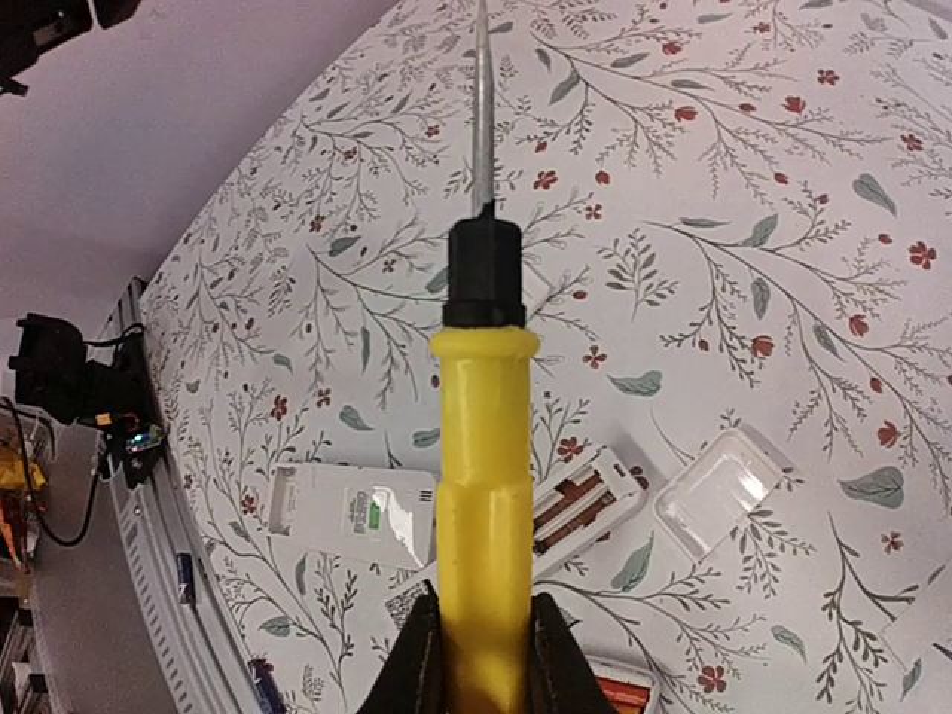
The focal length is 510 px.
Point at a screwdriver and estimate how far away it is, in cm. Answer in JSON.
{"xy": [484, 348], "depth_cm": 7.8}
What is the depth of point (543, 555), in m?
0.219
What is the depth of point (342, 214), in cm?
40.1
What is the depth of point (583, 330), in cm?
27.0
